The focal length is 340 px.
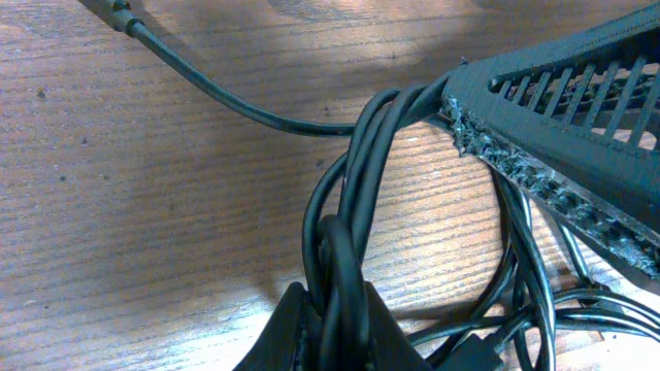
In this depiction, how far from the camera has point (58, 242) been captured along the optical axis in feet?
0.356

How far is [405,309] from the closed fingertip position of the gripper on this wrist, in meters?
0.057

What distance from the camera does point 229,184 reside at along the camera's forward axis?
12.3cm

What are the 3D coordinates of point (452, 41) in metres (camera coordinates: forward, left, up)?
(0.149, -0.054, 0.065)

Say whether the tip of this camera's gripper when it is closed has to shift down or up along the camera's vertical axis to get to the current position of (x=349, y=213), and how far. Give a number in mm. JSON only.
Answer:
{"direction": "up", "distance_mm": 26}

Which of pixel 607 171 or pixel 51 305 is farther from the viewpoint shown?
pixel 51 305

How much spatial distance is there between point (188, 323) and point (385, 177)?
0.092m

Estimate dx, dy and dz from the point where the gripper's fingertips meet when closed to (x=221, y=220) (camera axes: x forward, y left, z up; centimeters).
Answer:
(2.7, 4.0, 2.1)

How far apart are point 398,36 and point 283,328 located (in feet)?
0.414

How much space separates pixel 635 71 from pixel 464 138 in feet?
0.149

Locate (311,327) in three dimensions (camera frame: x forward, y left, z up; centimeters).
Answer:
(6.9, 0.4, -2.9)

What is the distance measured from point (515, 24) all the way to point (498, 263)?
0.114 metres

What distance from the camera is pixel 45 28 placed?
109 mm

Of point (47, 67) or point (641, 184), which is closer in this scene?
point (641, 184)

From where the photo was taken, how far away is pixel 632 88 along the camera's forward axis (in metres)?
0.084

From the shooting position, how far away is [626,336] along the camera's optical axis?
17.0 centimetres

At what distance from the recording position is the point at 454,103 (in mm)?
107

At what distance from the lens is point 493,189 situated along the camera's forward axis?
0.153 metres

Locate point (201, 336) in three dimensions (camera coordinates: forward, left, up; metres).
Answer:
(0.119, 0.047, -0.054)

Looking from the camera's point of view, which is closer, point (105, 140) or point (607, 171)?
point (607, 171)

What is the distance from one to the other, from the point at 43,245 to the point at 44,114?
43 mm

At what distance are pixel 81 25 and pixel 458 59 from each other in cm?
14.7

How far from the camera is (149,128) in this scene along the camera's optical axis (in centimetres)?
11.7

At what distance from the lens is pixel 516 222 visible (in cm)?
14.7

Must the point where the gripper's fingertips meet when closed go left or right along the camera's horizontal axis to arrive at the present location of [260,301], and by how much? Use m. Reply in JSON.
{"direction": "left", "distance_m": 0.026}
